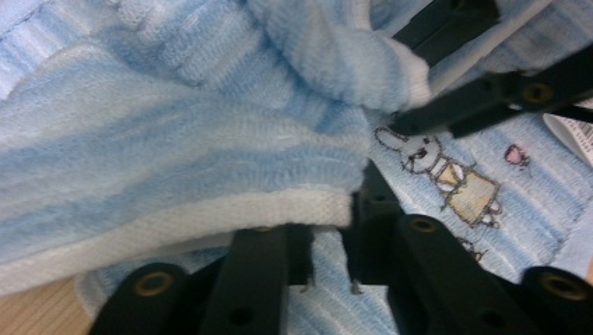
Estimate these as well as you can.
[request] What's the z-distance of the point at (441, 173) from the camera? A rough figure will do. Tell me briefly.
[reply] Roughly 0.13 m.
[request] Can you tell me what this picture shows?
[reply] A black robotic gripper is holding the edge of a blue and white striped towel, with an embroidered cartoon animal visible on the fabric beside it.
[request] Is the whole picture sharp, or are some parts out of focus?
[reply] Some parts are blurry, especially the nearest gripper parts.
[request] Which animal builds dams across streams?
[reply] The beaver
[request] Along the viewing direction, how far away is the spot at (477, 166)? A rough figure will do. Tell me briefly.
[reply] The camera is 0.13 m from the spot at (477, 166).
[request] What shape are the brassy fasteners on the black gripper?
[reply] Round
